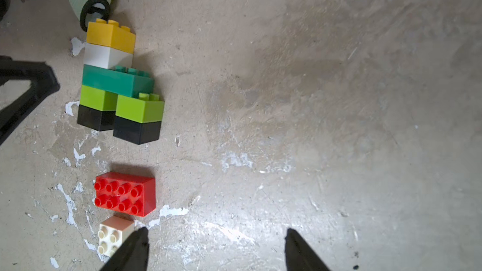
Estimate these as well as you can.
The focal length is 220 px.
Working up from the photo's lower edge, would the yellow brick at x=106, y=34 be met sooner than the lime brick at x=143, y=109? no
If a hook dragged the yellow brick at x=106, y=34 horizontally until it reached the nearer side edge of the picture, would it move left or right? left
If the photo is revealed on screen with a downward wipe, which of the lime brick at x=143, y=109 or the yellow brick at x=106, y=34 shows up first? the yellow brick
